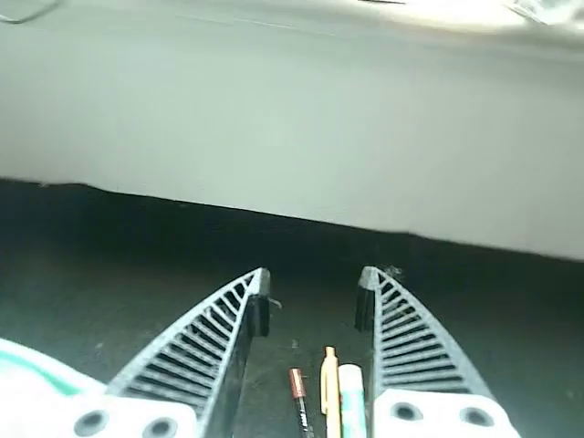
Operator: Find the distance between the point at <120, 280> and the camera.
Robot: 433 mm.
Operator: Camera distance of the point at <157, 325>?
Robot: 403 mm.
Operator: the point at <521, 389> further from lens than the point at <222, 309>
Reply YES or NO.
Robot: YES.
